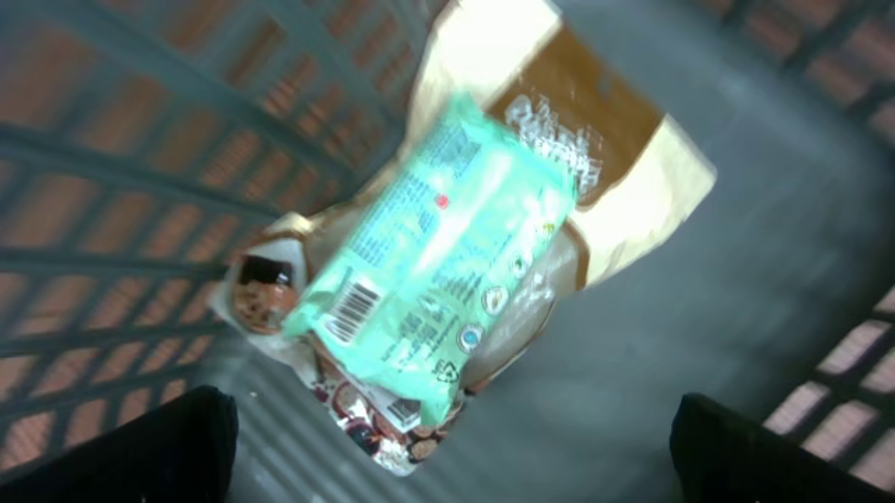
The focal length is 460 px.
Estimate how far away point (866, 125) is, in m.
0.208
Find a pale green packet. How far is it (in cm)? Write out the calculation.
Position in the image: (406, 299)
Edge pixels: (359, 378), (516, 138)
Size in pixels = √((516 − 359)² + (378 − 138)²) = 287 px
Actual size ≈ 12.2 cm
Distance from the camera = focal length × actual size / size in pixels = 460 × 12.2 / 287 = 19.6 cm
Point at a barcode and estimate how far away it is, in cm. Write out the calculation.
Position in the image: (358, 301)
Edge pixels: (336, 336), (367, 288)
Size in pixels = √((367 − 336)² + (336 − 288)²) = 57 px
Actual size ≈ 2.4 cm
Distance from the camera = focal length × actual size / size in pixels = 460 × 2.4 / 57 = 19.4 cm
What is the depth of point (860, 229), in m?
0.218
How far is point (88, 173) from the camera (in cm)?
13.2
